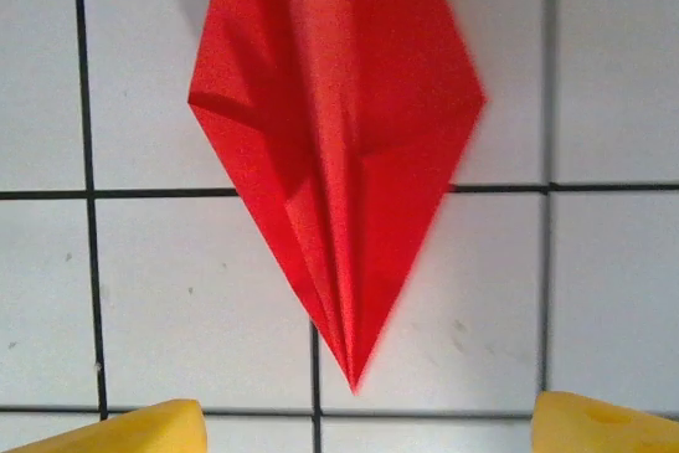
(1) In this picture, how far from the camera is the red paper at (335, 125) (inches)? Roughly is fine. Digits only.
Solution: 8
(2) Is the red paper at (335, 125) on the gripper's line, within 0.5 inches? Write 1 for yes and 0 for no.
Solution: 0
